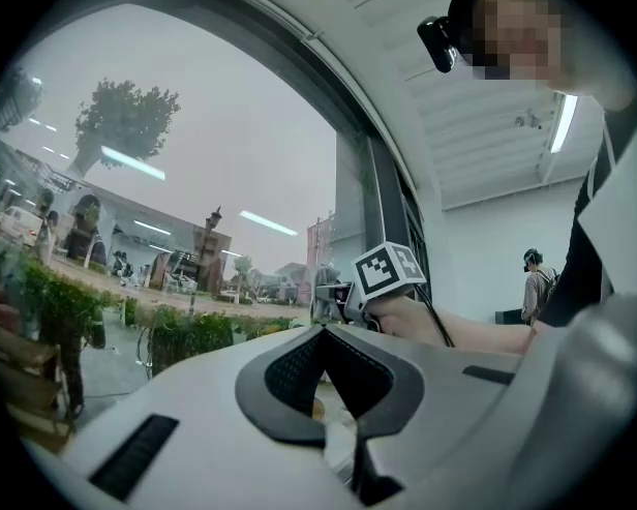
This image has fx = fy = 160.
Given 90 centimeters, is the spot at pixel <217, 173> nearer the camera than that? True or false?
true

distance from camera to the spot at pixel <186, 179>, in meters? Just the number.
0.363

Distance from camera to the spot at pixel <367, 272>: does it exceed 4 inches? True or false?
true

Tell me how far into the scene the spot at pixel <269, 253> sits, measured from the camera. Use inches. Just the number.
21.2

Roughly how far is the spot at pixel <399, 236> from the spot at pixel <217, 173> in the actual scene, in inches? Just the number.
31.1

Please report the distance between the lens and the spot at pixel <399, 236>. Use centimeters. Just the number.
69.2

